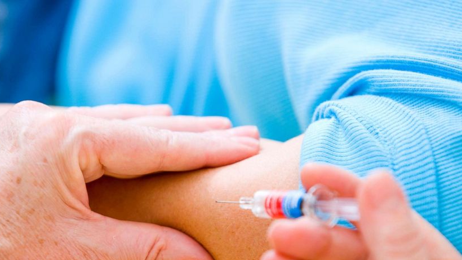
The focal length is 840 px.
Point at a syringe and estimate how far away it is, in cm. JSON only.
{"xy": [301, 205], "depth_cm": 37.8}
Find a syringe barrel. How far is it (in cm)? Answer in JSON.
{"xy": [278, 204], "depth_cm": 38.6}
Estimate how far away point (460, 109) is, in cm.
42.9
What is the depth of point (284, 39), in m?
0.508
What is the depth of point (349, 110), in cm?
44.0
